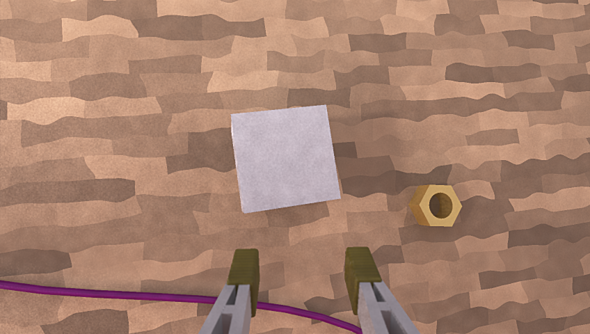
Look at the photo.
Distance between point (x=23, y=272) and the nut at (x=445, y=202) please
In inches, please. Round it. about 10 in
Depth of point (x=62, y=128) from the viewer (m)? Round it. about 0.19 m
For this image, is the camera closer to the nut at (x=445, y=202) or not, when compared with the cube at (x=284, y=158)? no
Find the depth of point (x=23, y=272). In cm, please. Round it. about 18 cm
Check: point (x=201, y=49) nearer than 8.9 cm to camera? no
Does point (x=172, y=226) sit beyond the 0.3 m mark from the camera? no
